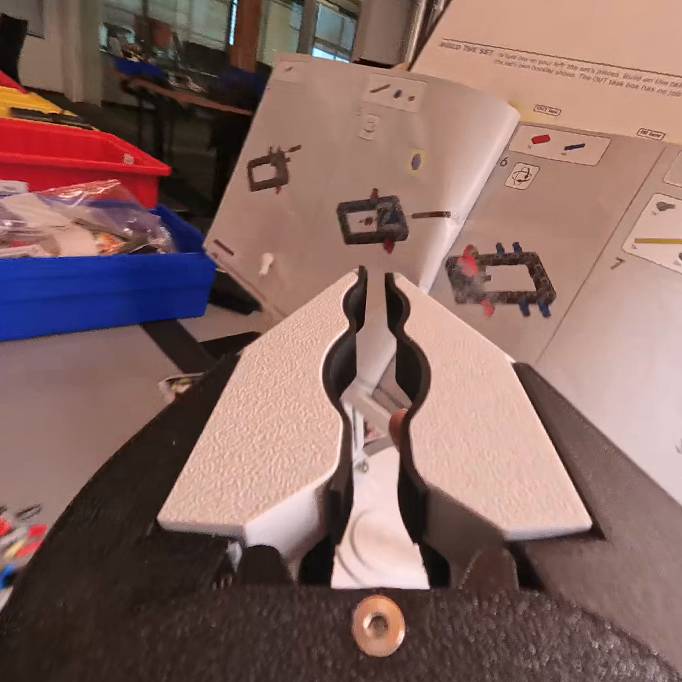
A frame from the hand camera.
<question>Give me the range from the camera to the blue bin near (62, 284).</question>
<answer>51 cm</answer>
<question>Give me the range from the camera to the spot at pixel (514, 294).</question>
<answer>23 cm</answer>
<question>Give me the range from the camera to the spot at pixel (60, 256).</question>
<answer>52 cm</answer>
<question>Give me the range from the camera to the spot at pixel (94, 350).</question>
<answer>54 cm</answer>
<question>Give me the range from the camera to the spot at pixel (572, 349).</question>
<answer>21 cm</answer>
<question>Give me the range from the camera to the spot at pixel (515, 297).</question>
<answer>23 cm</answer>
